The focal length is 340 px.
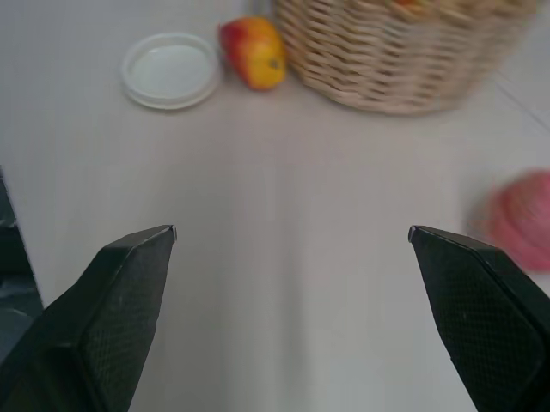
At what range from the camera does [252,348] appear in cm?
20.5

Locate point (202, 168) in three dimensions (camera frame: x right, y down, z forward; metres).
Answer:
(-0.054, -0.030, 0.272)

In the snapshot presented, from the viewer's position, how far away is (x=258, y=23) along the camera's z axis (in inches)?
10.76

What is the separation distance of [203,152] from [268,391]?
0.598 ft

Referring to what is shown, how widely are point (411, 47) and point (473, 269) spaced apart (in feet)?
0.706

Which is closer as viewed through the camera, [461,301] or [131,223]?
[461,301]

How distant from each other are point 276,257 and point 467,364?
0.547ft

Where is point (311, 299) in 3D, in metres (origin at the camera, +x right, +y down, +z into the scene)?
(0.027, 0.062, 0.221)

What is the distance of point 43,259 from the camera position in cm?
23.1

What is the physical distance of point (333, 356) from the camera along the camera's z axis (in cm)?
20.3

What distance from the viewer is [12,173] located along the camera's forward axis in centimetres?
26.3

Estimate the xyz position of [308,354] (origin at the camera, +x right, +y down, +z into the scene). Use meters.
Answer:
(0.023, 0.090, 0.205)

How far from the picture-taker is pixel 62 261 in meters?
0.231

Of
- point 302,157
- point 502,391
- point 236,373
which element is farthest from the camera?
point 302,157

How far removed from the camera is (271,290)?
0.223 metres

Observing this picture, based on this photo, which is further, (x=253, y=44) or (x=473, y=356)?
(x=253, y=44)

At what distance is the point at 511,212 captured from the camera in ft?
0.684

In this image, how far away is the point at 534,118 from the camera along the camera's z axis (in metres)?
0.297

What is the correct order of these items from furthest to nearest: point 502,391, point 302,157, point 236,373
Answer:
point 302,157, point 236,373, point 502,391

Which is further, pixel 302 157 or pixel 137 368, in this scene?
pixel 302 157

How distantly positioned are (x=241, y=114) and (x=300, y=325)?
0.181m

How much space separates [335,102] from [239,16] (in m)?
0.154

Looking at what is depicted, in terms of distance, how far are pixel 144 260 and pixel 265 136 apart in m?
0.220
